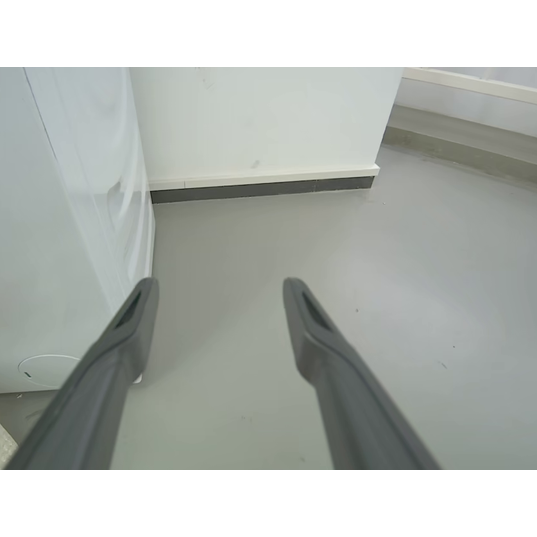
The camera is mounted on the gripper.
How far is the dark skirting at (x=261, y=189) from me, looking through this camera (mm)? Roughly 969 mm.
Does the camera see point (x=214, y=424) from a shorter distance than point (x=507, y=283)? Yes.
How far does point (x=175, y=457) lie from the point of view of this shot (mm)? Roughly 455 mm.
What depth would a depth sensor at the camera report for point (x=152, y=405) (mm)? Roughly 504 mm.
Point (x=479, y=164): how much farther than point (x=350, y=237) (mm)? Roughly 335 mm.
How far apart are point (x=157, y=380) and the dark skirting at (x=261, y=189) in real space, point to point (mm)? Roughly 643 mm.
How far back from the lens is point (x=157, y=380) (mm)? Roughly 534 mm.
